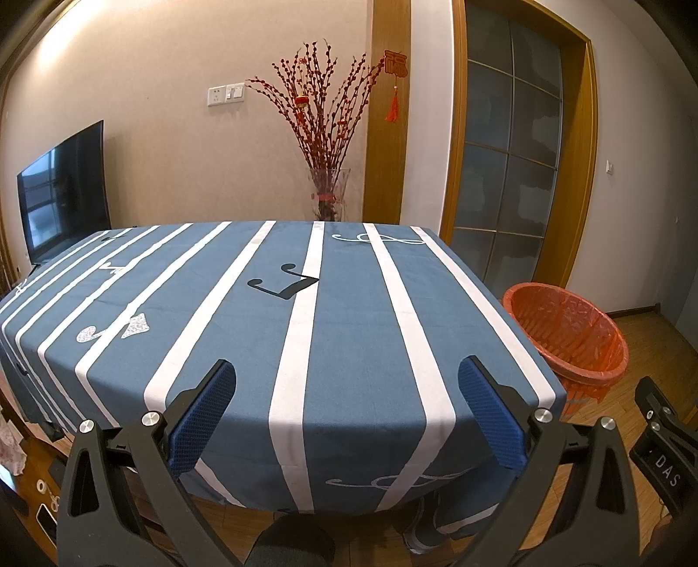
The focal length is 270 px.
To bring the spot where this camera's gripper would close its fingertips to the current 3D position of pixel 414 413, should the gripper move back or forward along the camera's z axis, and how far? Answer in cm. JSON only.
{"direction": "forward", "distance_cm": 7.6}

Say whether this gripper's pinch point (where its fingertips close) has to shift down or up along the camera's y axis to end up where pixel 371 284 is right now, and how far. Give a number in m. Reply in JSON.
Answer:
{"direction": "up", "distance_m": 0.032}

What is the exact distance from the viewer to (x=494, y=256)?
157.0 cm

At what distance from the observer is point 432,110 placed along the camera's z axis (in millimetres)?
906

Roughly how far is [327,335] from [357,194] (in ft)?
2.906

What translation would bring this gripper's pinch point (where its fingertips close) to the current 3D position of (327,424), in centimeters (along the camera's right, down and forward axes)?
(-1.6, 7.9, 6.5)

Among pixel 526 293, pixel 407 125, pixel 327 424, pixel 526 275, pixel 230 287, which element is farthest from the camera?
pixel 526 275

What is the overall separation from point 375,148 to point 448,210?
419mm

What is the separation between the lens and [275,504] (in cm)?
26.8

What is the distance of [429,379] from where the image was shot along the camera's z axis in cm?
24.2

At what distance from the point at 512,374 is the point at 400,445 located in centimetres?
14.6

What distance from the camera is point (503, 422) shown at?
2.76 inches

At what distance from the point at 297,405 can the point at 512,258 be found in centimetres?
181.8

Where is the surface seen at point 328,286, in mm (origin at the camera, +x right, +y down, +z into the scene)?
(-29, 5, 397)

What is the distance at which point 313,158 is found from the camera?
0.701 m

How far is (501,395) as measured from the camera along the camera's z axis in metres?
0.078

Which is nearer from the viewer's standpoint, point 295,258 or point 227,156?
point 295,258

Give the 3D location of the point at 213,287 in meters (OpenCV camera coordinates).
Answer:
(-0.203, 0.006, 0.371)

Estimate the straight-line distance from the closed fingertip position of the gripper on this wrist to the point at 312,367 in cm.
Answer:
13.4

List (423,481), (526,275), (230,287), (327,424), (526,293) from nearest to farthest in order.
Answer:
1. (327,424)
2. (423,481)
3. (230,287)
4. (526,293)
5. (526,275)

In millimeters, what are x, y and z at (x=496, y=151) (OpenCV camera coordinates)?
(860, -764, 1252)

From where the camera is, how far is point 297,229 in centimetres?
63.7

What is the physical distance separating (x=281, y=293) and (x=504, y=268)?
1.708 meters

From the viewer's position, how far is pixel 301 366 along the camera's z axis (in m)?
0.251

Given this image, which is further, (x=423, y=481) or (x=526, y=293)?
(x=526, y=293)

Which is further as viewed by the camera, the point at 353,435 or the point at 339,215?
the point at 339,215

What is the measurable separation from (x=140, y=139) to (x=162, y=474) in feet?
4.766
